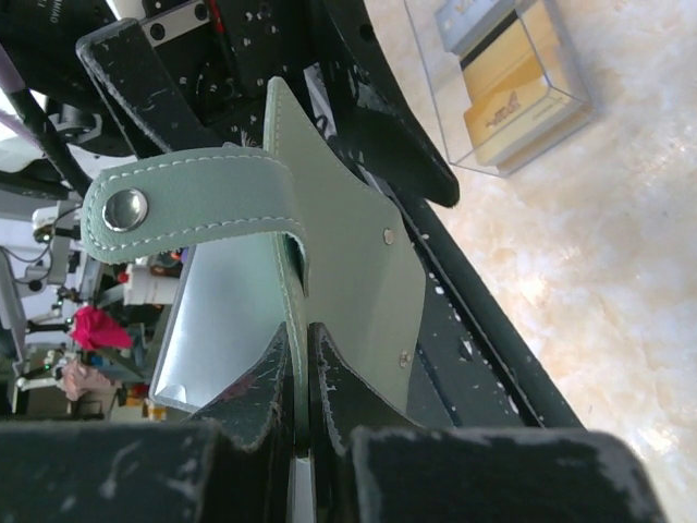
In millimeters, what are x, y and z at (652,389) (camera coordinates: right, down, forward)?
(192, 81, 307)

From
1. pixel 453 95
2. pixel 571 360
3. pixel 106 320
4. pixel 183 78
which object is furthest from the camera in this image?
pixel 106 320

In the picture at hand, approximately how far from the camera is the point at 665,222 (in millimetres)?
311

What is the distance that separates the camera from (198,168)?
0.347 ft

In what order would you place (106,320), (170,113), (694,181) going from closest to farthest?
(170,113) → (694,181) → (106,320)

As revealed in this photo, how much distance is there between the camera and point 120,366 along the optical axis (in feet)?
11.10

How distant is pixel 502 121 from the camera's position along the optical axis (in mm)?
387

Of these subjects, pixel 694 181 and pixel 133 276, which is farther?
pixel 133 276

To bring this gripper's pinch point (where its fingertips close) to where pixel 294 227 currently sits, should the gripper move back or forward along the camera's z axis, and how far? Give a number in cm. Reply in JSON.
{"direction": "back", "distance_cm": 3.1}

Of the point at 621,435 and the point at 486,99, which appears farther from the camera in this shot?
the point at 486,99

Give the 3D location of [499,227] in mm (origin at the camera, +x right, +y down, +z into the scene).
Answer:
(130, -30, 417)

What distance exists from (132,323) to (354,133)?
10.899 ft

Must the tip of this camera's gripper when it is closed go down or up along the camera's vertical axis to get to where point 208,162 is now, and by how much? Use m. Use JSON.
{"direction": "up", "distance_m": 0.044}

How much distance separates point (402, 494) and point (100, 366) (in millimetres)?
3770

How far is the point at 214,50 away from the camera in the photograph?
19.6 centimetres

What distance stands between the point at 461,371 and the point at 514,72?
0.841 ft

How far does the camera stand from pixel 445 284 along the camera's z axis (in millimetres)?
462

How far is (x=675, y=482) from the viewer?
292 mm

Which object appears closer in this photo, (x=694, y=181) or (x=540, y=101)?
(x=694, y=181)

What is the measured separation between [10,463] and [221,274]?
0.424 ft

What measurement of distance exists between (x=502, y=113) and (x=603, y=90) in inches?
2.80

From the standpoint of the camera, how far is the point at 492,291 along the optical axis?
415 mm

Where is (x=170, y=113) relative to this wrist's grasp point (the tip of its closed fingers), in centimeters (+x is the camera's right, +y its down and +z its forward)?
(-4.8, -7.3, 1.2)

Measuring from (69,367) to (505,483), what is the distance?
3468mm

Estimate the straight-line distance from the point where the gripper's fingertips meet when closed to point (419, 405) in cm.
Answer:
34.6

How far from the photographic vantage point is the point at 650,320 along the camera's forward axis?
0.31 metres

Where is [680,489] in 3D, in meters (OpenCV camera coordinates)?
(0.197, 0.136, 0.290)
